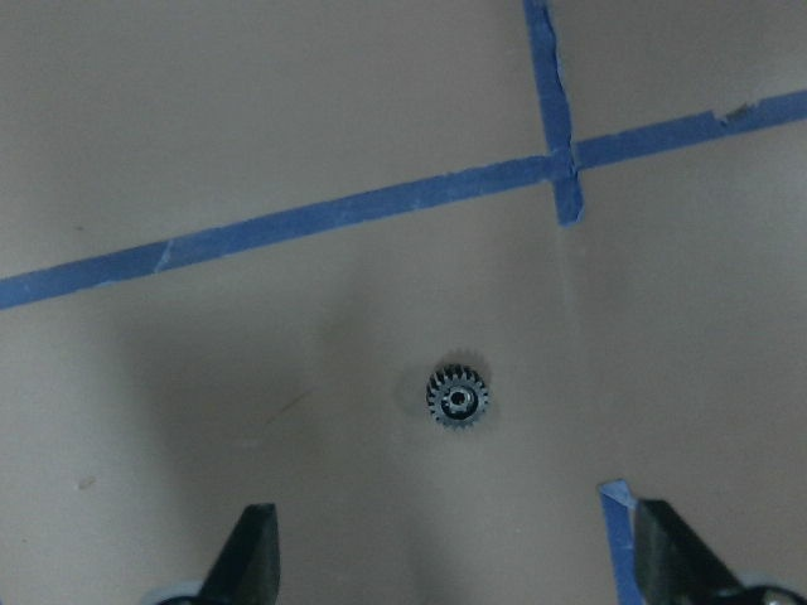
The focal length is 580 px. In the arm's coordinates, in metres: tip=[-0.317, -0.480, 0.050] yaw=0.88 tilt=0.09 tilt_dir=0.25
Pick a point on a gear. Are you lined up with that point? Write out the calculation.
Gear: pixel (458, 400)
Spot straight below the gripper: (430, 433)
Offset right in the picture ≈ 0.010 m
Offset up in the picture ≈ 0.013 m
Picture right, in the arm's axes = (cos(yaw), sin(yaw)) = (cos(0.88), sin(0.88)) = (0.637, 0.771)
Picture up, in the arm's axes = (-sin(yaw), cos(yaw)) = (-0.771, 0.637)
Move = offset right × picture right + offset up × picture up = 0.010 × (0.637, 0.771) + 0.013 × (-0.771, 0.637) = (-0.004, 0.016) m
New position = tip + move = (-0.317, -0.480) + (-0.004, 0.016) = (-0.321, -0.464) m
Distance to move = √((-0.004)² + 0.016²) = 0.016 m
Lined up (within 0.02 m)? 0.016 < 0.02, so yes
